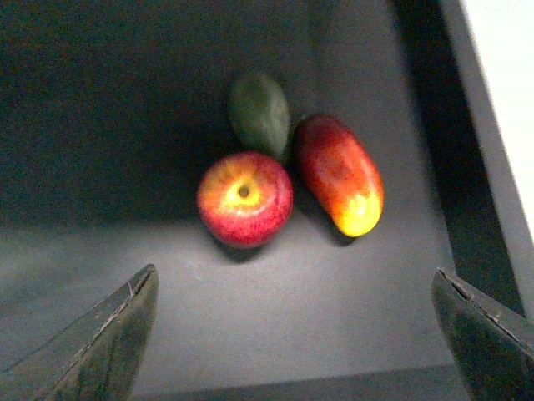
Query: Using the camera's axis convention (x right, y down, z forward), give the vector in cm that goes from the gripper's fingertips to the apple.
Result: -2.5, -2.7, 16.0
